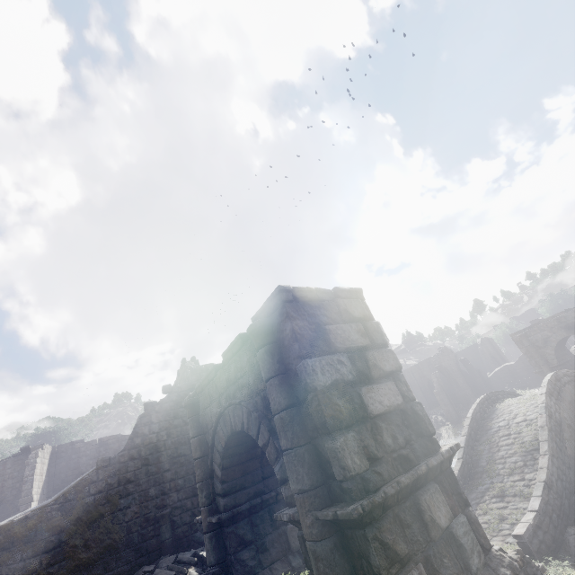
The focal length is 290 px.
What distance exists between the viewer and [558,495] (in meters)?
9.72

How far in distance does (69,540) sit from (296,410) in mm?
11608

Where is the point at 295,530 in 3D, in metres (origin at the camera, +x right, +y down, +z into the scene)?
(0.23, 7.21, 8.53)

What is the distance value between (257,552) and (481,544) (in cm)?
585

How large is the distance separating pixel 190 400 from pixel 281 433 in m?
5.75

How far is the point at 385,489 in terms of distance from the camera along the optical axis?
14.1 feet

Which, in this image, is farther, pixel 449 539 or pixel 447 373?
pixel 447 373

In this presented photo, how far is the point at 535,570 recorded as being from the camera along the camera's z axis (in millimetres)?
6230

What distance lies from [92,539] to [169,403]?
5168mm

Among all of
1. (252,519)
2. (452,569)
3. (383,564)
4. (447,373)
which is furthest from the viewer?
(447,373)

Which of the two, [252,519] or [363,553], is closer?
[363,553]

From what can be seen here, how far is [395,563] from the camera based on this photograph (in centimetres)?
398

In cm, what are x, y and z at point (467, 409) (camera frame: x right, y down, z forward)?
(2175, 1470, 3472)

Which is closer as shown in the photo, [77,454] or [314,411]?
[314,411]

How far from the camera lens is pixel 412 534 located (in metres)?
4.35

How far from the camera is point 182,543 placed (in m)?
11.5

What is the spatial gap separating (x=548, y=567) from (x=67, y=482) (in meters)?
32.8

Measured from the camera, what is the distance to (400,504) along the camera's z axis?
4523 millimetres

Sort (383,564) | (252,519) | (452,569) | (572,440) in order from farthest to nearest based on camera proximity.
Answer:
(572,440), (252,519), (452,569), (383,564)

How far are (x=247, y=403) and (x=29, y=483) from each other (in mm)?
25128

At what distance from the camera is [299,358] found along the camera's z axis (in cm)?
523

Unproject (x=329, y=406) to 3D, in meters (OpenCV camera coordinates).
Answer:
(0.70, 1.99, 4.81)

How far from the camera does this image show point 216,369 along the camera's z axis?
28.1 feet
